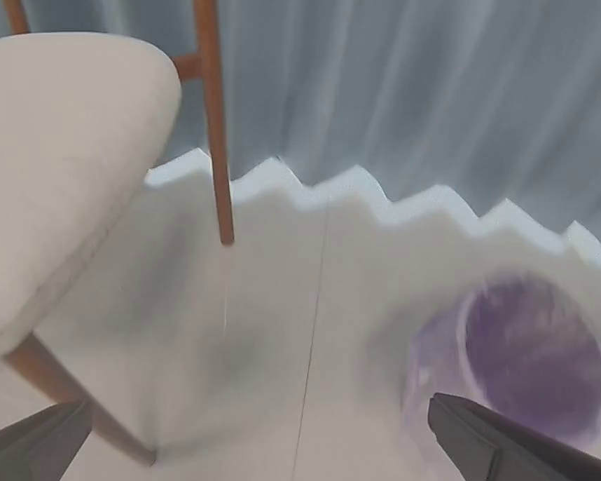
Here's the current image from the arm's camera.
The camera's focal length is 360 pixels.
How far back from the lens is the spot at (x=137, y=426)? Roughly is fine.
49 centimeters
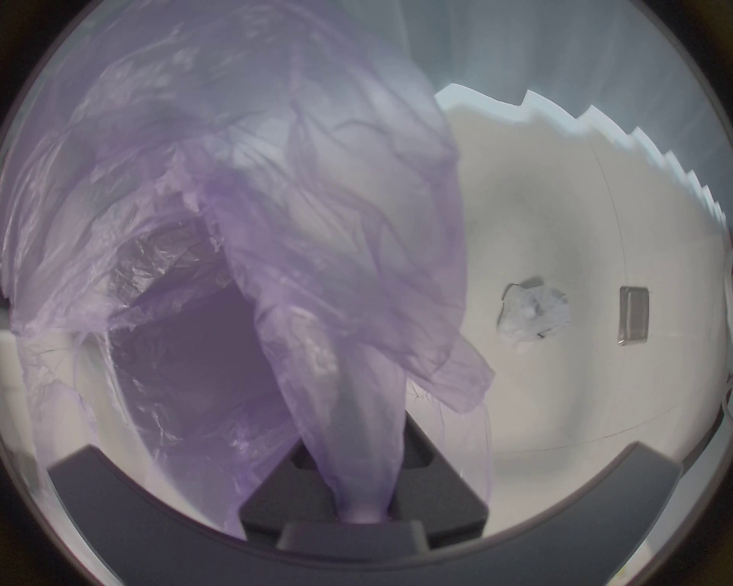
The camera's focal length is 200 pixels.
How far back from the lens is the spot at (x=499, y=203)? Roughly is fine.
31 centimeters
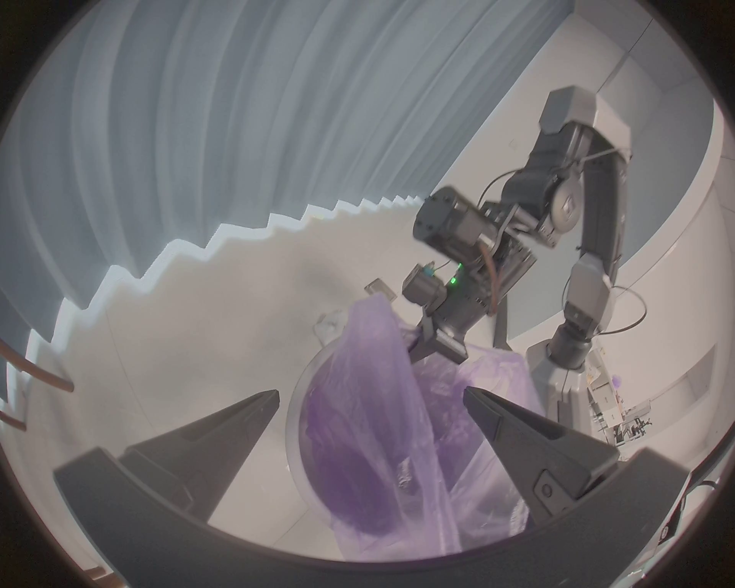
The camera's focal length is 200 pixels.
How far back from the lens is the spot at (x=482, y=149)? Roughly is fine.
138 centimeters
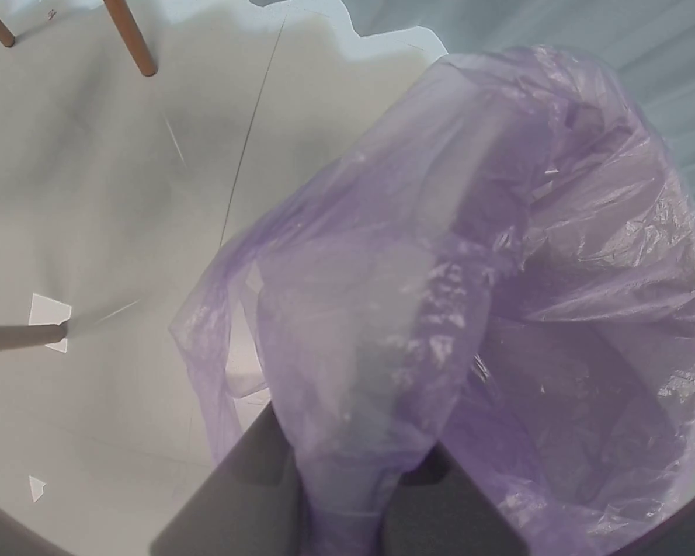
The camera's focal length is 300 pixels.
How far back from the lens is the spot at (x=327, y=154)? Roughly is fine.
45 centimeters
